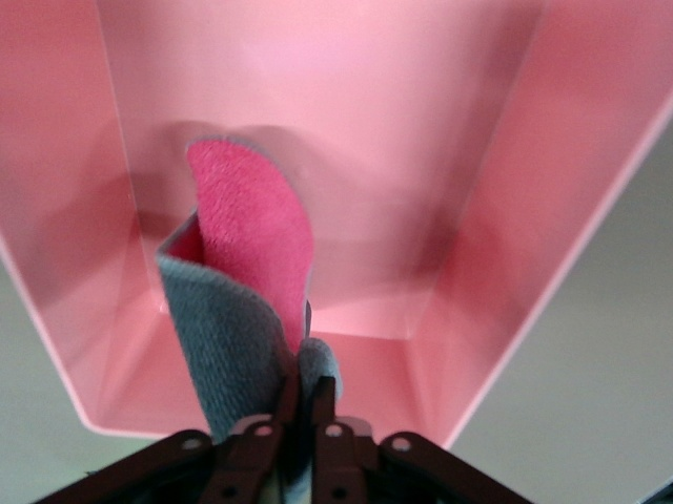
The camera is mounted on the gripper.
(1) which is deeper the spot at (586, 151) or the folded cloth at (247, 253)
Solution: folded cloth at (247, 253)
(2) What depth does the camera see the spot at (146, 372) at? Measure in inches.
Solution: 11.7
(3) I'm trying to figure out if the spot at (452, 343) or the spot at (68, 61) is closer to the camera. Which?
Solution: spot at (68, 61)
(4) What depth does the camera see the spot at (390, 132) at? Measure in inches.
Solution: 9.5
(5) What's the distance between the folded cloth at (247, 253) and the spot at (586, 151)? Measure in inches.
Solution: 6.2
